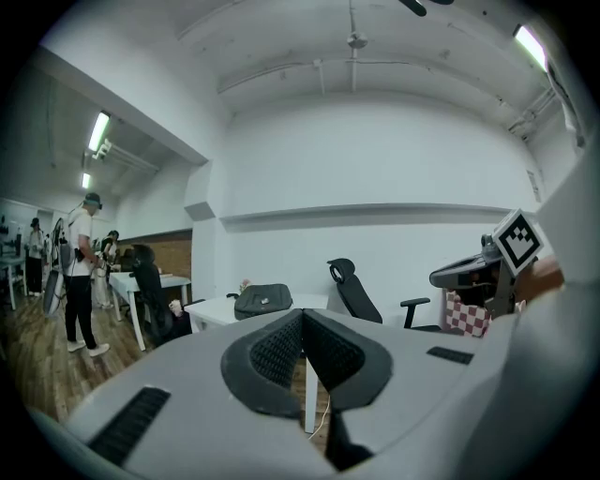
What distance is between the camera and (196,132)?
3.493ft

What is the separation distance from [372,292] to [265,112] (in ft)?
8.004

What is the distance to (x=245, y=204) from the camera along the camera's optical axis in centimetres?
133.2

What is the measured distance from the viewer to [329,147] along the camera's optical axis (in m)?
1.210

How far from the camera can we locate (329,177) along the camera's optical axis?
1176 mm

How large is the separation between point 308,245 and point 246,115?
2.003 metres

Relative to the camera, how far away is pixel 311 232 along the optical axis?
4.324 ft

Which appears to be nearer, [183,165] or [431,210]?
[431,210]

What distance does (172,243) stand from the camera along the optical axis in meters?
1.791

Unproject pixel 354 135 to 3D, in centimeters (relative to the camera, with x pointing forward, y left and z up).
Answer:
(117.1, -53.5, 103.9)

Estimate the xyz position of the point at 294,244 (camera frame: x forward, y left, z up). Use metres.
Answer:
(1.342, 0.059, -0.045)

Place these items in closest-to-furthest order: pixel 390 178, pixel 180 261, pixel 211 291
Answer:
pixel 390 178, pixel 211 291, pixel 180 261

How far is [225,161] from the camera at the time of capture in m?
1.477

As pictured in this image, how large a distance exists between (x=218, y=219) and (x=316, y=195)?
1061 millimetres

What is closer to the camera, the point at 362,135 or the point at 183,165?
the point at 362,135

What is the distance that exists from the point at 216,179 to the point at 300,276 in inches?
53.69

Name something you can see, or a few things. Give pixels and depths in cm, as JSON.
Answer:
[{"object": "bag", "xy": [262, 301], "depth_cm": 78.4}]

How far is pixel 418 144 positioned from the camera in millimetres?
1017
